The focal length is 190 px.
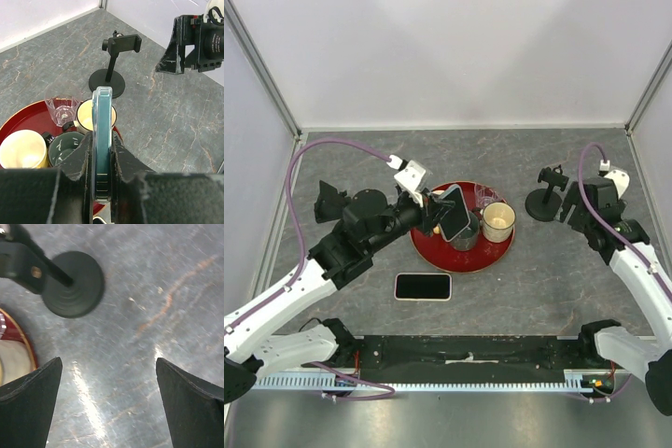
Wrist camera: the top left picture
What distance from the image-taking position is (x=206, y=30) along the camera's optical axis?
0.326 m

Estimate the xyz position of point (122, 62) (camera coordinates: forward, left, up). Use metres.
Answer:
(0.651, -0.037, 0.171)

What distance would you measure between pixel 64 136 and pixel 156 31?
0.618m

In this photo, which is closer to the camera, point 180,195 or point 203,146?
point 180,195

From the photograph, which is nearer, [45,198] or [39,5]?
[45,198]

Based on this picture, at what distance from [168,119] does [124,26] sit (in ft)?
1.464

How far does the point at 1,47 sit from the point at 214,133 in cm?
71.6

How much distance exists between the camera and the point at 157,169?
18.24 inches

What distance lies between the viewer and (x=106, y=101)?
119 millimetres

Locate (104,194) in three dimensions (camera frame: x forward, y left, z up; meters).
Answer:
(0.098, 0.004, -0.044)

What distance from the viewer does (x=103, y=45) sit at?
1.447 ft

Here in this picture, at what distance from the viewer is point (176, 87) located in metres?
0.630

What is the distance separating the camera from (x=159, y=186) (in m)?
0.033

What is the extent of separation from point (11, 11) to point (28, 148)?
1.520 feet

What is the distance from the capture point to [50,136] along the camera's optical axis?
14.77 inches

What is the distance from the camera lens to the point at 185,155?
0.497 meters

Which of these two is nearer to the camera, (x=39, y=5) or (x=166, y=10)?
(x=39, y=5)

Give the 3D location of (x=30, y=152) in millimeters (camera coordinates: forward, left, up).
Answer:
(343, 153, -76)

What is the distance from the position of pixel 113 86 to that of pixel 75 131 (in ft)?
0.763

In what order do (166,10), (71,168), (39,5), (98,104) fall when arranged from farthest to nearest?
(166,10)
(39,5)
(98,104)
(71,168)

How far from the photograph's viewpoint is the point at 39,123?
0.469m

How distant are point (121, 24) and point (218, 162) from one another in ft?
2.033

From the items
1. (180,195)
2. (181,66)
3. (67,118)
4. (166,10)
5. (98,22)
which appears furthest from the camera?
(98,22)
